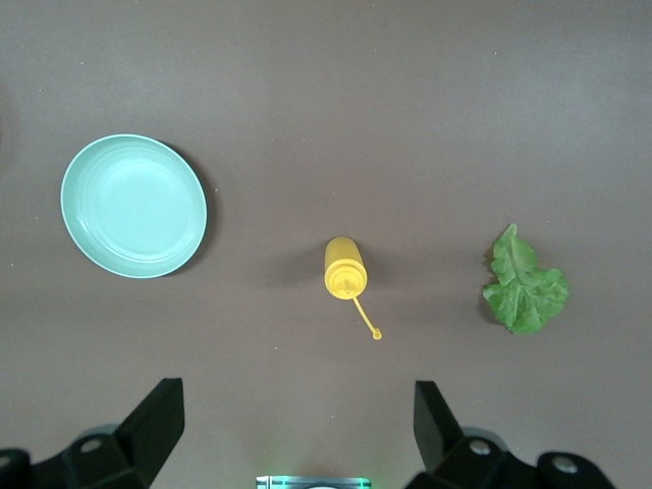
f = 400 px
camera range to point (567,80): 52 cm
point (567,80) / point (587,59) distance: 3 cm
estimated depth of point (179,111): 53 cm
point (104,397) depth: 63 cm
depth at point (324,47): 51 cm
